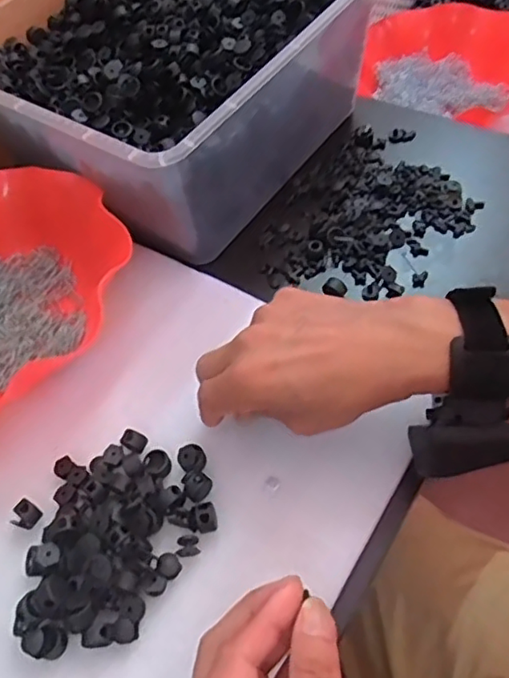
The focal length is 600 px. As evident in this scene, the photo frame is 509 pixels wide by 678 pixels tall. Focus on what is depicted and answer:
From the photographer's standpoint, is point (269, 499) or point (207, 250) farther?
point (207, 250)

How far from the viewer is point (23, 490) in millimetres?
412

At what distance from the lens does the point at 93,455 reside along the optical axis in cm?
40.7

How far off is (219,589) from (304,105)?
0.370 meters

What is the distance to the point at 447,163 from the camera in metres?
0.522

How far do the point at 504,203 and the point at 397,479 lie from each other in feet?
0.841

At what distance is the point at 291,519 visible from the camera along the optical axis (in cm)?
38.2

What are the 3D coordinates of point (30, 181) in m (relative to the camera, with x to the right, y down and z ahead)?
(-0.185, -0.130, 0.487)

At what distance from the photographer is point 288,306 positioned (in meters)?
0.358

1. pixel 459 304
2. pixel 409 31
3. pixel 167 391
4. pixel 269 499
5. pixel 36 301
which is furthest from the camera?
pixel 409 31

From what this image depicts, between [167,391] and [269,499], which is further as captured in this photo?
[167,391]

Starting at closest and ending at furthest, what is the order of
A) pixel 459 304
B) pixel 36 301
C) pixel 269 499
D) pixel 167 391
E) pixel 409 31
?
1. pixel 459 304
2. pixel 269 499
3. pixel 167 391
4. pixel 36 301
5. pixel 409 31

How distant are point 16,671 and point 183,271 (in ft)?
0.954

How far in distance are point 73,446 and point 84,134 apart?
0.701 feet

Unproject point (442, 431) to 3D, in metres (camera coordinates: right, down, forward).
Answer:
(0.105, 0.051, 0.344)

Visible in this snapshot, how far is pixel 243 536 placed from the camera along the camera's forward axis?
37.8 centimetres

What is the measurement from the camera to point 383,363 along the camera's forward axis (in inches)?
12.92

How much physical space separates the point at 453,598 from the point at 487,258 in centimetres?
25.9

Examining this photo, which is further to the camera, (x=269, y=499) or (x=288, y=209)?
(x=288, y=209)

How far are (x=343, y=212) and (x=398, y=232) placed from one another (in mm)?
50

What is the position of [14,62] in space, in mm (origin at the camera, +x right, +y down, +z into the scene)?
(-209, -241, 506)

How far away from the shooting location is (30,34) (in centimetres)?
54.5

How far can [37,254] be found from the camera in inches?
19.90
